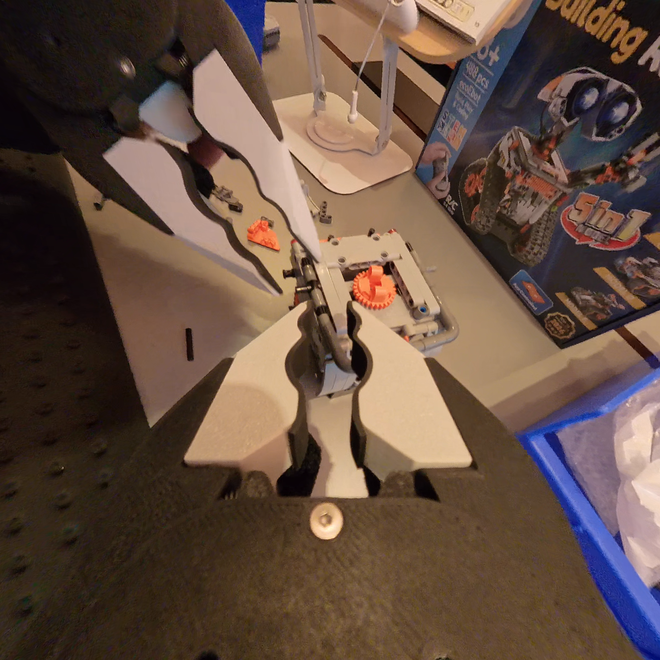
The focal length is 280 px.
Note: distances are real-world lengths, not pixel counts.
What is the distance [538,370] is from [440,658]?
0.339 metres

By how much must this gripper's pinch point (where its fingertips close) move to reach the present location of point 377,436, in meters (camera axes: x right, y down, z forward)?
(0.011, 0.041, -0.084)

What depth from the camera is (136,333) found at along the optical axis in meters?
0.248

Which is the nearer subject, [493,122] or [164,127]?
[164,127]

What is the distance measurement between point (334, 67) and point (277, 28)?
4.62 inches

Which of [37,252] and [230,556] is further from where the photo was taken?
[37,252]

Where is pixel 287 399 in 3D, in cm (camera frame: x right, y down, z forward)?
(-1.2, 2.0, 7.9)

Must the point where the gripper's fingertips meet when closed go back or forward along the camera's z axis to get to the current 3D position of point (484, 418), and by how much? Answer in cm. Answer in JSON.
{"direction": "back", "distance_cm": 7.9}

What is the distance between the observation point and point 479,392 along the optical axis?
27.7cm

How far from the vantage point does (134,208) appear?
13.7 cm

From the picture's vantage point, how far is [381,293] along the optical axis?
0.586 feet

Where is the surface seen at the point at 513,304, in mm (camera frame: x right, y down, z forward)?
(223, -31, 338)

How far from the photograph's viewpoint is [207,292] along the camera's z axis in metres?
0.279

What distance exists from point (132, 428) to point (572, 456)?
1.179 ft

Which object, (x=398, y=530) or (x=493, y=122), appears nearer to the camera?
(x=398, y=530)

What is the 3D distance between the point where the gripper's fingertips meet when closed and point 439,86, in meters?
0.693

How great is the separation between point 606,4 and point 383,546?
0.371 meters

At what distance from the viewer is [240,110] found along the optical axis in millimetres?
127

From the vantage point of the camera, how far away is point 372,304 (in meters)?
0.180

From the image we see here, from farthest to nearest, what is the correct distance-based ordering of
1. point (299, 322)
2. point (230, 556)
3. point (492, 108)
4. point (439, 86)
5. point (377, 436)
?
point (439, 86), point (492, 108), point (299, 322), point (377, 436), point (230, 556)

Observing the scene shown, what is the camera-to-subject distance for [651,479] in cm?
17.2

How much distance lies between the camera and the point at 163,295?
0.882ft

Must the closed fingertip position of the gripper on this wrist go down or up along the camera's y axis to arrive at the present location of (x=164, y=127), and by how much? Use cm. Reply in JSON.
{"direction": "up", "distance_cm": 9.0}

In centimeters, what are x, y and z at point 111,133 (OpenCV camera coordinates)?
(-9.8, -8.8, 12.4)

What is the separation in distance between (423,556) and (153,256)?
0.331 meters

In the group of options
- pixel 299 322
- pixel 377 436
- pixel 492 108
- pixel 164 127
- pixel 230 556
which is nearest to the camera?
pixel 230 556

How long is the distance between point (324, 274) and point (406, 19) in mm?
250
